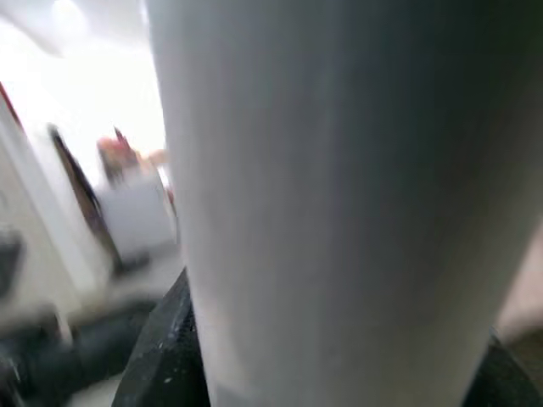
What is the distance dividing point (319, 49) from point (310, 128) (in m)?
0.01

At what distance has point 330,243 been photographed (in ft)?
0.22

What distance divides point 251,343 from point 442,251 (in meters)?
0.05

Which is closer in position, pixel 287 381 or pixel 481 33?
pixel 481 33

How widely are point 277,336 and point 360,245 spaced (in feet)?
0.09

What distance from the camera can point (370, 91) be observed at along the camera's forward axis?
0.198ft

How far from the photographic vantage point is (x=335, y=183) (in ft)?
0.21

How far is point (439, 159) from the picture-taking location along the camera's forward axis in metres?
0.06

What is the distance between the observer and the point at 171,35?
6.7 cm

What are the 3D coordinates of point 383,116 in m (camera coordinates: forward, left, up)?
(0.061, -0.020, 0.015)

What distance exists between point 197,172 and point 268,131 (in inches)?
0.75

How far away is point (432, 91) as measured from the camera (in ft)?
0.20

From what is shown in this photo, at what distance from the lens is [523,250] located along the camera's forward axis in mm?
75

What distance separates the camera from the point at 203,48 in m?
0.07

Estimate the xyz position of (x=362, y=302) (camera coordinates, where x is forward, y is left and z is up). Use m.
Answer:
(0.070, -0.019, -0.021)

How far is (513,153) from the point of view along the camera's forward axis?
2.53 inches

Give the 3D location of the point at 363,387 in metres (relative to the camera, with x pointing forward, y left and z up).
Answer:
(0.079, -0.021, -0.043)
